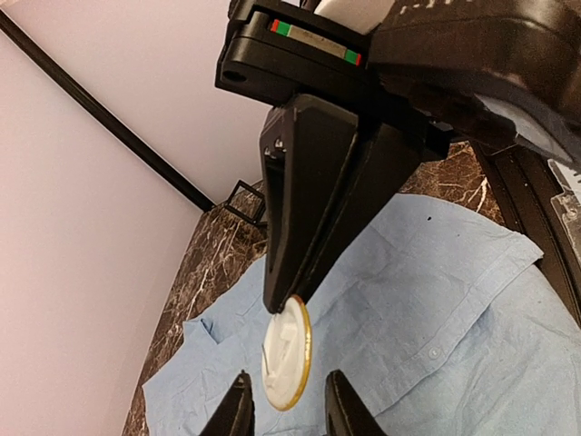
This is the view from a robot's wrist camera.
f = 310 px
Q1. need distance the spot at 179,346 to the brooch at 286,356
A rough figure will do.
A1. Approximately 54 centimeters.

Q2. need distance the spot at 481,229 to the spot at 155,173
A rough figure will do.
A2. Approximately 83 centimeters.

Q3. need distance the spot at 184,287 to the spot at 20,271
A rough figure will do.
A3. Approximately 38 centimeters.

Q4. need distance the spot at 495,421 to the spot at 536,331
A rough figure will do.
A4. Approximately 7 centimeters.

Q5. Camera-to-brooch at 286,356 range? A rough figure will do.
A5. Maybe 10 centimeters.

Q6. For the spot at 155,173 and the spot at 184,287, whose distance to the camera is larger?
A6. the spot at 155,173

